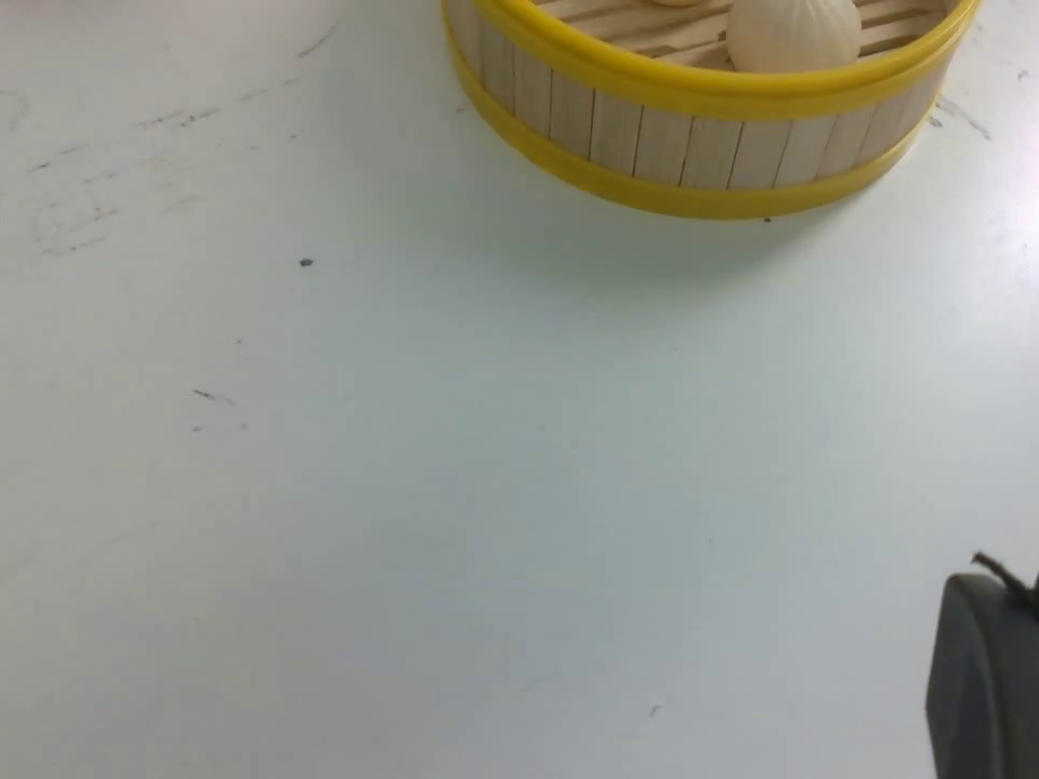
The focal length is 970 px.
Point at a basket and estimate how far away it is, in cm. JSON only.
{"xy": [604, 84], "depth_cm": 34.6}
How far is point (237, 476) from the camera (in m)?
0.310
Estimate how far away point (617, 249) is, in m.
0.375
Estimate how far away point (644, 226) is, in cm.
38.3
